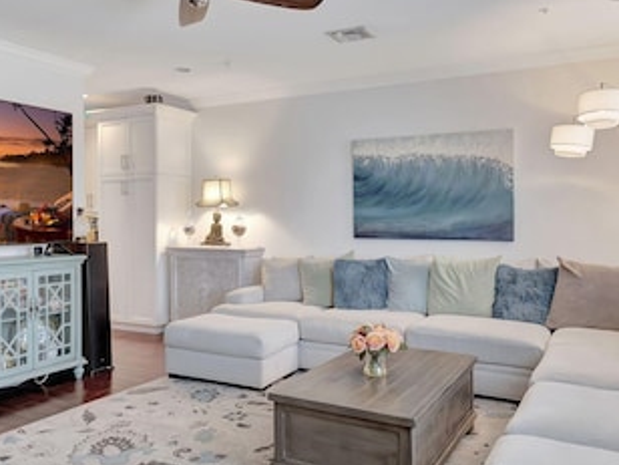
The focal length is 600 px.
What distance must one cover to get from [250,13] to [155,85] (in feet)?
8.06

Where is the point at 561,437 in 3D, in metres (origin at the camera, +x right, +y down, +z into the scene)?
(0.93, 0.76, 2.31)

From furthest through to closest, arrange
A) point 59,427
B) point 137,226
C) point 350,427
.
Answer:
point 137,226 → point 59,427 → point 350,427

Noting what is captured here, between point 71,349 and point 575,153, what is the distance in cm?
410

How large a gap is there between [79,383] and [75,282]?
778 mm

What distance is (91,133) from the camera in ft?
22.8

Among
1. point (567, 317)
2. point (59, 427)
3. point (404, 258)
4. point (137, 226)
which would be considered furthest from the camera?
point (137, 226)

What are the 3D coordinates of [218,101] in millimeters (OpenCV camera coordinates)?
(-1040, -1455, 6594)

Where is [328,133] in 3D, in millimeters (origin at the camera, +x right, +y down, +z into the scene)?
(169, -995, 6064)

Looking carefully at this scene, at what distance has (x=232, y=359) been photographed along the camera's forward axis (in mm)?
4252

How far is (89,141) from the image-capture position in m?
7.05

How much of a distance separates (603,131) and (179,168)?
411 centimetres

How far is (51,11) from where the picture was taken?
12.3 ft

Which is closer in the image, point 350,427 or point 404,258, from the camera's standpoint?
point 350,427

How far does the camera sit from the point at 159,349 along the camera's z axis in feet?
18.4

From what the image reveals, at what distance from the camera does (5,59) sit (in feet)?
14.7

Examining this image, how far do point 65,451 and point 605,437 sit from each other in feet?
8.32

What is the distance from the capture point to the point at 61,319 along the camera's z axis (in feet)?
14.7

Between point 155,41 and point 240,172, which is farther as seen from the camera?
point 240,172

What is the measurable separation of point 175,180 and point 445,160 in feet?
9.40

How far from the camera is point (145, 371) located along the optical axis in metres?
4.74

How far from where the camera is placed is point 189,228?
6695 millimetres

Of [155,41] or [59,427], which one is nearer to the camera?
[59,427]
